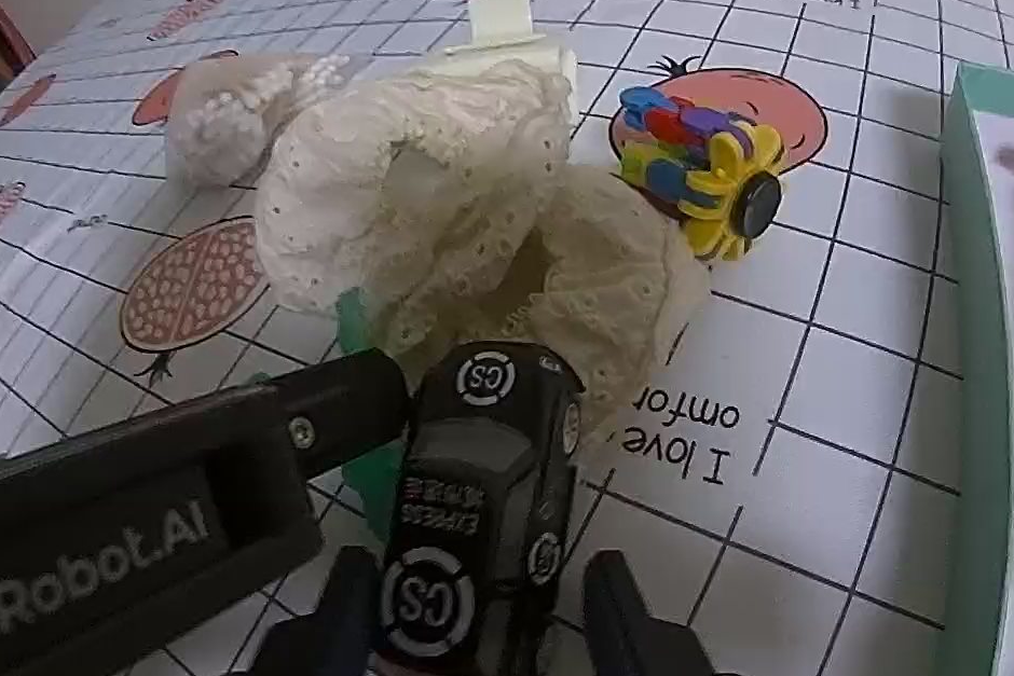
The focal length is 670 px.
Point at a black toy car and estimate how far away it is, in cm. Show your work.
Location: (479, 526)
Edge pixels: (393, 508), (568, 537)
Span in the image = √((568 - 393)² + (537 - 508)²) = 177 px
Real span ≈ 3.2 cm
Depth = focal length × real span / span in the image = 670 × 3.2 / 177 = 12.1 cm
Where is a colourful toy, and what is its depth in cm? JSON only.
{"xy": [710, 161], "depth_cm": 13.9}
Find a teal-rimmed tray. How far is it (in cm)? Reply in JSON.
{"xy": [963, 386], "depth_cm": 12.4}
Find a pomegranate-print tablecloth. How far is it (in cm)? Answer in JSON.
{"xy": [785, 494], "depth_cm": 12.8}
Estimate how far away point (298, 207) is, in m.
0.154
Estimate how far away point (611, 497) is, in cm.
14.0
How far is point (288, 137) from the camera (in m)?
0.155
